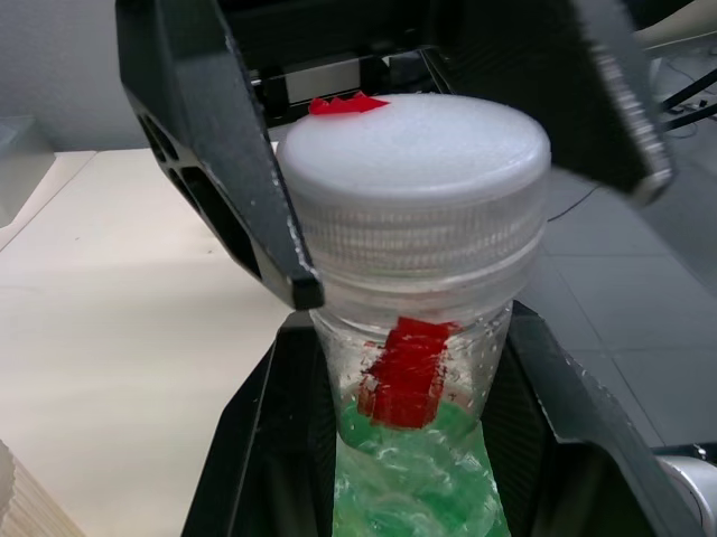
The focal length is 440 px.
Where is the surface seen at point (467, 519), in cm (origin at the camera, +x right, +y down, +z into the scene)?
(2.1, 4.8, 8.4)

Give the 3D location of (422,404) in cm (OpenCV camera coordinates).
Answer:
(0.9, 1.9, 6.3)

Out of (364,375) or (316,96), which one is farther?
(316,96)

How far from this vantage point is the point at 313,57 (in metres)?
0.09

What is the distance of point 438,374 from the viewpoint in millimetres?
60

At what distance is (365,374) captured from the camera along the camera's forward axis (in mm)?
62

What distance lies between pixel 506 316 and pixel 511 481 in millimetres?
25

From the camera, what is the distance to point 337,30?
8.7 cm

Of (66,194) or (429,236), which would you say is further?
(66,194)

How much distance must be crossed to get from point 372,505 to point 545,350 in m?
0.04

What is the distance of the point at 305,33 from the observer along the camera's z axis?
86mm

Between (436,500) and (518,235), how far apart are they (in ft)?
0.18

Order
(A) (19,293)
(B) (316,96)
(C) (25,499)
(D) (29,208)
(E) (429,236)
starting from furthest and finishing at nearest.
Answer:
(D) (29,208) → (A) (19,293) → (C) (25,499) → (B) (316,96) → (E) (429,236)

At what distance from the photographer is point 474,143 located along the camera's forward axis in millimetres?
55

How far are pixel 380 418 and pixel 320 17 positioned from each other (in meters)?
0.07

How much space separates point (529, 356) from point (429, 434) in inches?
0.77

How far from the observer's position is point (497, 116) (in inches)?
2.36

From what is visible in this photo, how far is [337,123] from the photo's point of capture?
61 millimetres

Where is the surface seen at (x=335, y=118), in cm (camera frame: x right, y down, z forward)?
(-0.3, -2.2, 6.3)

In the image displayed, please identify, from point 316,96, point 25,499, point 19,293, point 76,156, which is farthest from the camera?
point 76,156

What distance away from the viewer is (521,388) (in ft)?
0.20
